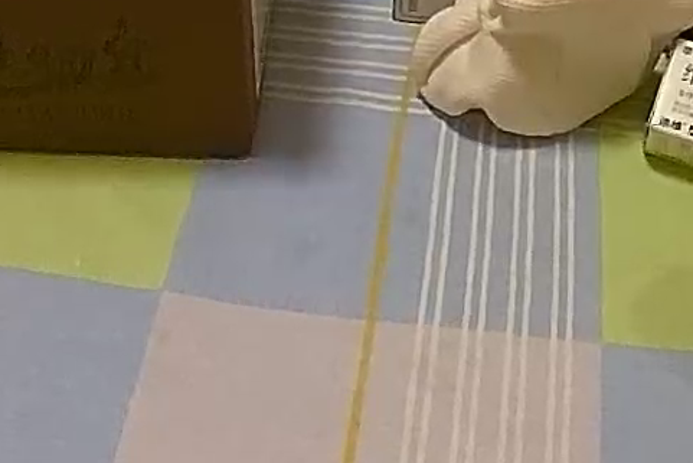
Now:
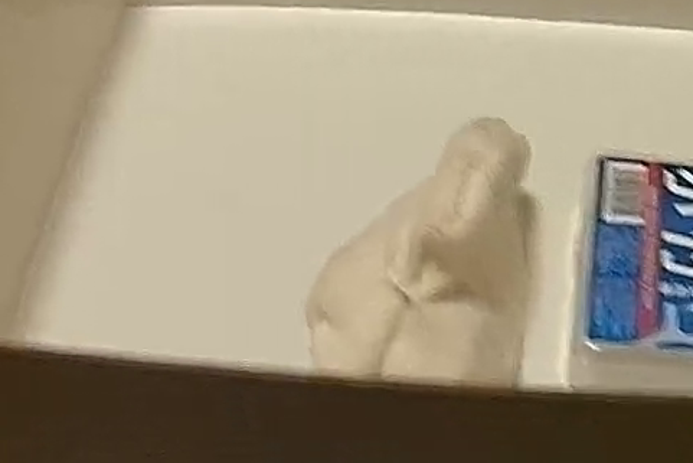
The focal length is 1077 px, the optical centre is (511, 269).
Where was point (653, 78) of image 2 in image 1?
out of view
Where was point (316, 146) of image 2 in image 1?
out of view
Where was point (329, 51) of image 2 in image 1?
out of view
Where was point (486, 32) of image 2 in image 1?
out of view
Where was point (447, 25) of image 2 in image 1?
out of view
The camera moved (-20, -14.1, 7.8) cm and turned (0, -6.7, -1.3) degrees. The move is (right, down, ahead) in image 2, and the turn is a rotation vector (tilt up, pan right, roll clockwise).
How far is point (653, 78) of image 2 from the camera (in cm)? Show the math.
In image 1: out of view, so can't triangulate
Depth ≈ 42.2 cm
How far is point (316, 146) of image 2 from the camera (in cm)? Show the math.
In image 1: out of view, so can't triangulate
Depth ≈ 39.4 cm
